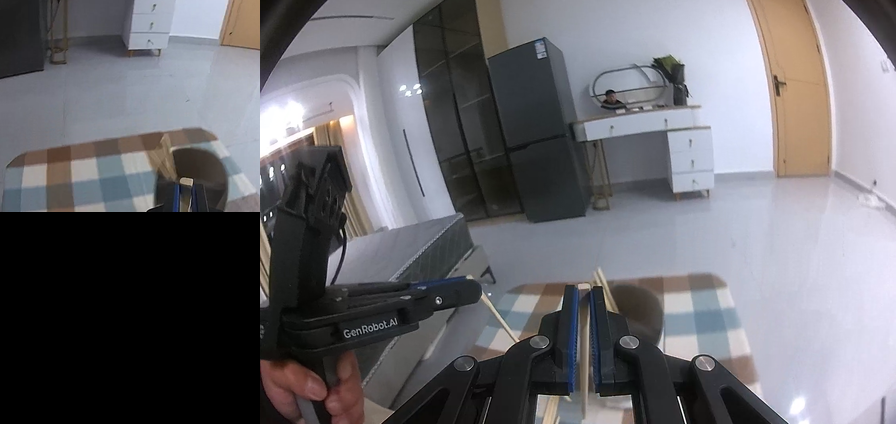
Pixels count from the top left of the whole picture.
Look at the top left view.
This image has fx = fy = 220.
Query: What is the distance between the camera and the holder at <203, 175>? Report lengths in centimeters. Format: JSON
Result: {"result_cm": 32.6}
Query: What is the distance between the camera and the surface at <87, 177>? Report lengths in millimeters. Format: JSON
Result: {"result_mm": 484}
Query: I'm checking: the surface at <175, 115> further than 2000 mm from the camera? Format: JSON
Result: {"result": false}
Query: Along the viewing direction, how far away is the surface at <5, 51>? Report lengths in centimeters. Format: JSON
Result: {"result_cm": 147.3}
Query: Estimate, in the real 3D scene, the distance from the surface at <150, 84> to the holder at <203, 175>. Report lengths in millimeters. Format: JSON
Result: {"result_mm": 1249}
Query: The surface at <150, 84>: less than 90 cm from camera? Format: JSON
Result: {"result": false}
